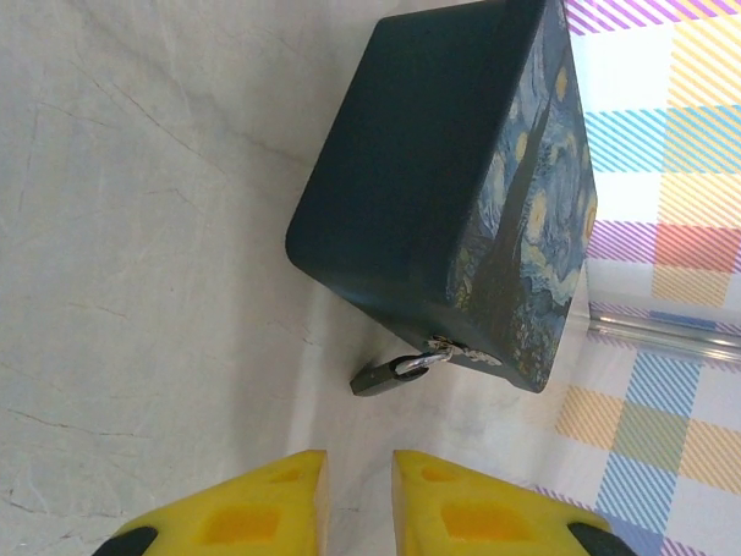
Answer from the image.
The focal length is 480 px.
- After going 10 inches forward, am I still short of the padlock at [382, 375]? (Y/N)
= N
- After going 8.6 inches forward, am I still short of the tin at [435, 183]? (Y/N)
= N
- Which way must you shift to be aligned with the padlock at [382, 375]: left or right?
= right
